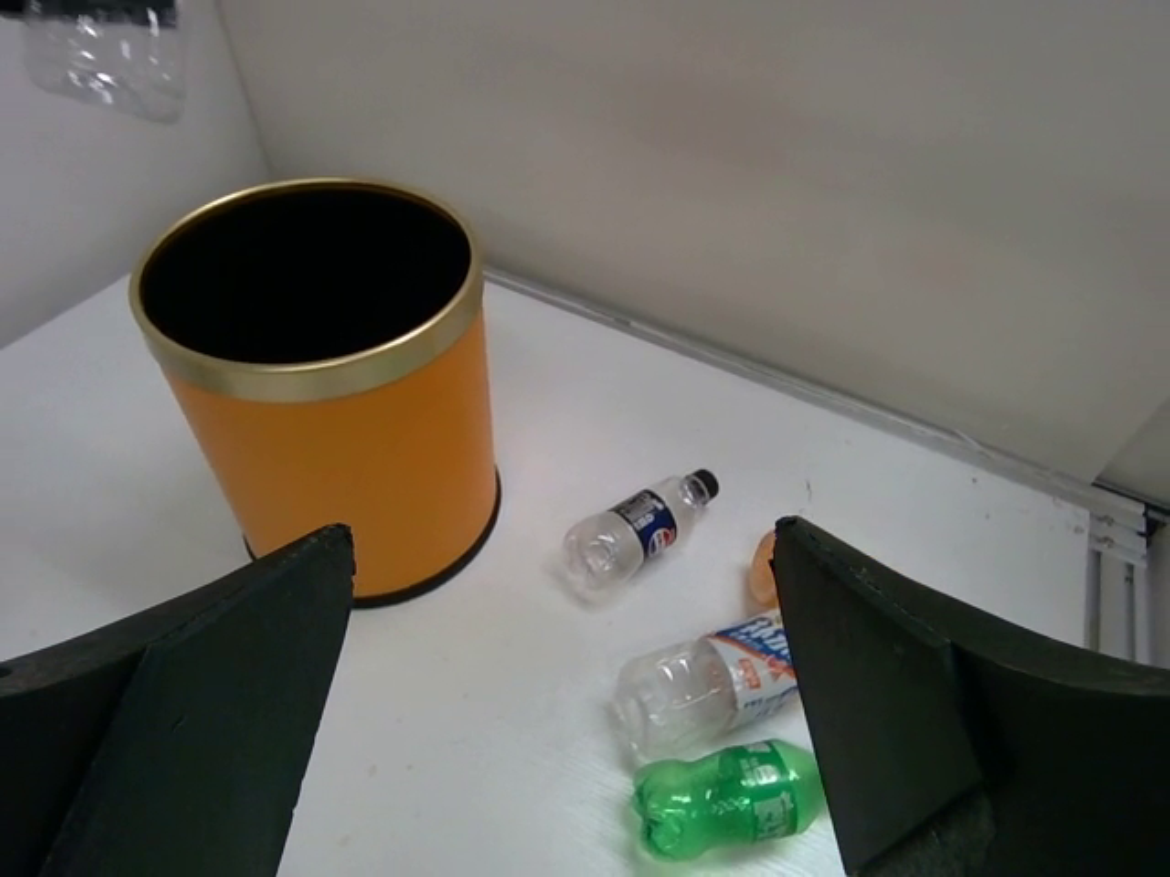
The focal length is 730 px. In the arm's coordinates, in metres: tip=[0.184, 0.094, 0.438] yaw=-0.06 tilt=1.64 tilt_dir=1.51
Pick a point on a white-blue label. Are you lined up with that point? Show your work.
White-blue label: at (754, 647)
Going straight down, the gripper lands: below the picture
Error right in the picture ≈ 0.146 m
Error up in the picture ≈ 0.167 m
Picture right, in the arm's axes = (cos(yaw), sin(yaw)) = (cos(-0.06), sin(-0.06)) = (0.998, -0.060)
Picture up, in the arm's axes = (-sin(yaw), cos(yaw)) = (0.060, 0.998)
Move = error right × picture right + error up × picture up = 0.146 × (0.998, -0.060) + 0.167 × (0.060, 0.998) = (0.156, 0.158) m
Target = tip + move = (0.184, 0.094) + (0.156, 0.158) = (0.340, 0.252) m
Distance to move = √(0.156² + 0.158²) = 0.222 m
Lined up (within 0.02 m)? 0.222 ≥ 0.02, so no
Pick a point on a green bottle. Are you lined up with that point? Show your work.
Green bottle: at (754, 793)
Going straight down, the gripper lands: below the picture
Error right in the picture ≈ 0.133 m
Error up in the picture ≈ 0.070 m
Picture right, in the arm's axes = (cos(yaw), sin(yaw)) = (cos(-0.06), sin(-0.06)) = (0.998, -0.060)
Picture up, in the arm's axes = (-sin(yaw), cos(yaw)) = (0.060, 0.998)
Move = error right × picture right + error up × picture up = 0.133 × (0.998, -0.060) + 0.070 × (0.060, 0.998) = (0.137, 0.062) m
Target = tip + move = (0.184, 0.094) + (0.137, 0.062) = (0.321, 0.156) m
Distance to move = √(0.137² + 0.062²) = 0.150 m
Lined up (within 0.02 m)? 0.150 ≥ 0.02, so no
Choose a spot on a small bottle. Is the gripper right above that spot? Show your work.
Small bottle: at (611, 543)
Going straight down, the gripper lands: below the picture
Error right in the picture ≈ 0.046 m
Error up in the picture ≈ 0.264 m
Picture right, in the arm's axes = (cos(yaw), sin(yaw)) = (cos(-0.06), sin(-0.06)) = (0.998, -0.060)
Picture up, in the arm's axes = (-sin(yaw), cos(yaw)) = (0.060, 0.998)
Move = error right × picture right + error up × picture up = 0.046 × (0.998, -0.060) + 0.264 × (0.060, 0.998) = (0.062, 0.261) m
Target = tip + move = (0.184, 0.094) + (0.062, 0.261) = (0.246, 0.355) m
Distance to move = √(0.062² + 0.261²) = 0.268 m
Lined up (within 0.02 m)? 0.268 ≥ 0.02, so no
